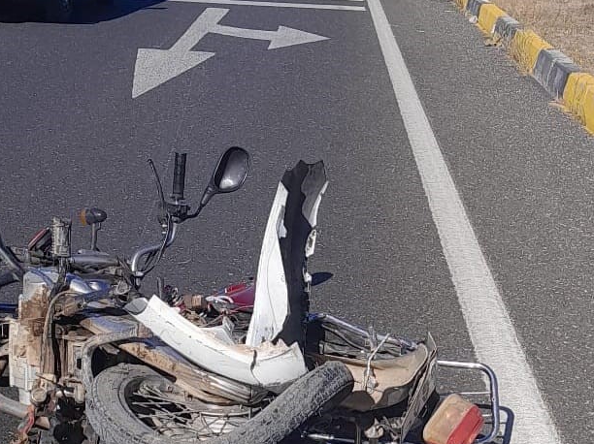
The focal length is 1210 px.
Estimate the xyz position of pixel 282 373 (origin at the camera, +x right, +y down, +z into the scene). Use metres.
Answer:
(-0.04, 0.40, 3.21)

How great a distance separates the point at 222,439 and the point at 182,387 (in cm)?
29

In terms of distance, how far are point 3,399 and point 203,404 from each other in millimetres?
686

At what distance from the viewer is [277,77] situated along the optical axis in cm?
1000

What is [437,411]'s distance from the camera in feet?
11.5

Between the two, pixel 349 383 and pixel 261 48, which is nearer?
pixel 349 383

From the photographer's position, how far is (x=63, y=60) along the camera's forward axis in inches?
406

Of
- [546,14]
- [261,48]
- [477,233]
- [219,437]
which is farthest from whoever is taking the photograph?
[546,14]

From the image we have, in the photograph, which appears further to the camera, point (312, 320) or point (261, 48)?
point (261, 48)

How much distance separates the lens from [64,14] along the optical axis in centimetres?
1246

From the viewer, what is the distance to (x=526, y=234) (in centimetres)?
592

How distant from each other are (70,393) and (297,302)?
72 centimetres

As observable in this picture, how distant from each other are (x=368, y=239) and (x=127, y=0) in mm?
10001

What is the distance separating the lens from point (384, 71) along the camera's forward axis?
34.8 feet

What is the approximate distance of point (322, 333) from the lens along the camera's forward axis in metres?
3.58

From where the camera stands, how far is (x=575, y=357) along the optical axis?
443 cm

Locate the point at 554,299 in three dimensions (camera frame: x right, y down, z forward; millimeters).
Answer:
(1078, 323, 5033)

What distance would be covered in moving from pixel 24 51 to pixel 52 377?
25.1ft

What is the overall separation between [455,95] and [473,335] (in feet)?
17.5

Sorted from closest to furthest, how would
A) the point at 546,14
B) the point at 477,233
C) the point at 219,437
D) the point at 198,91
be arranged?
1. the point at 219,437
2. the point at 477,233
3. the point at 198,91
4. the point at 546,14

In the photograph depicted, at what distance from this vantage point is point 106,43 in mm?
11397

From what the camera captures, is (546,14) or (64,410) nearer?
(64,410)

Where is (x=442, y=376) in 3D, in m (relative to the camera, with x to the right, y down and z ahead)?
(0.51, 0.54, 4.21)
